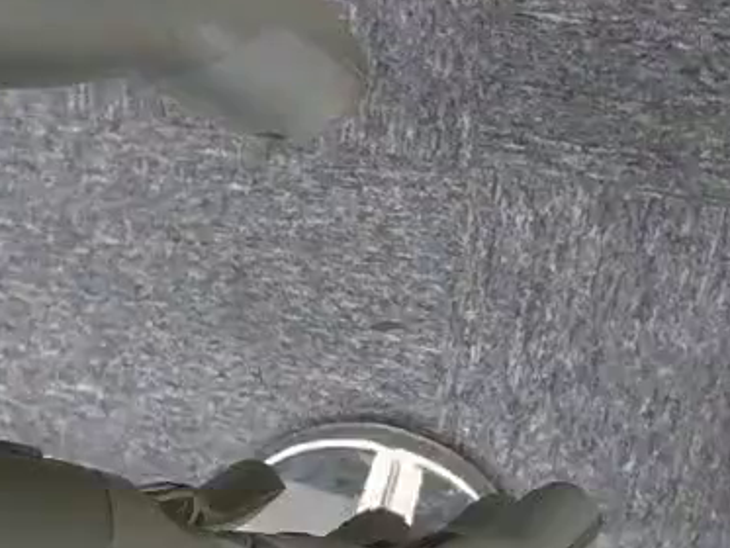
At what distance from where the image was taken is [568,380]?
0.790 m

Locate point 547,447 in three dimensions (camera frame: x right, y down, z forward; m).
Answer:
(0.178, 0.170, 0.823)

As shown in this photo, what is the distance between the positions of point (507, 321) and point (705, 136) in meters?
0.234

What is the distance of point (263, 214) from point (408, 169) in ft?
0.489

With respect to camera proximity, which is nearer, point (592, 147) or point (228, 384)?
point (592, 147)

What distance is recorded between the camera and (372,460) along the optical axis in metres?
0.845

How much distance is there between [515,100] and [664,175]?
0.449 ft

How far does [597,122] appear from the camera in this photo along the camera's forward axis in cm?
69.6

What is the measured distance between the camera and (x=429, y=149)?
741 millimetres

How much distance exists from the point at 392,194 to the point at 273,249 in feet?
0.438

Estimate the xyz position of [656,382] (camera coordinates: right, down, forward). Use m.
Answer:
(0.266, 0.099, 0.767)

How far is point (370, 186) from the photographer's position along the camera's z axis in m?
0.769

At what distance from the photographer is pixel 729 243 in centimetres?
70.4

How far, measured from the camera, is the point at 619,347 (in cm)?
76.4

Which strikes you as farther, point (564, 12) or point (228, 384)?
point (228, 384)

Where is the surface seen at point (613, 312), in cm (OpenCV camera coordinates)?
(22.2, 3.4, 75.3)

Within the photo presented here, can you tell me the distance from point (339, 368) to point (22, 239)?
0.361m

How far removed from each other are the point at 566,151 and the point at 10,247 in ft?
1.905

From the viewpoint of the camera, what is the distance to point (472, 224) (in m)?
0.757

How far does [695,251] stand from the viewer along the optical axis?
71.4 cm
